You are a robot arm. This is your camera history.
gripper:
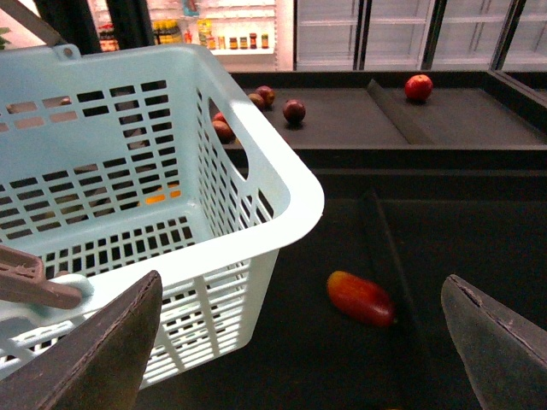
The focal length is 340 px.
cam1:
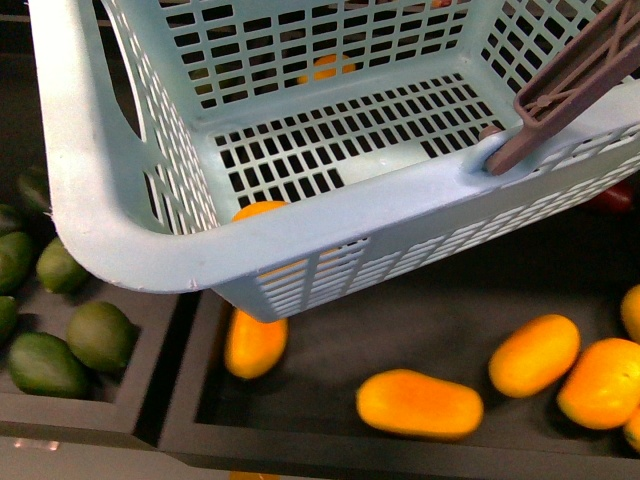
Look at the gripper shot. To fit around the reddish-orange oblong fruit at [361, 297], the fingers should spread 6.8 centimetres.
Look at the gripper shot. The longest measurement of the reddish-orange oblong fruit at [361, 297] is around 11.2 centimetres.
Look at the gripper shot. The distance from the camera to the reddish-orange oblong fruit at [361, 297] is 54.7 centimetres.
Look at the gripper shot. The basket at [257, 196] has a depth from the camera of 23.8 centimetres.
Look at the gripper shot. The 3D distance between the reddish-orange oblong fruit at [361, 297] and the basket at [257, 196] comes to 37.6 centimetres.
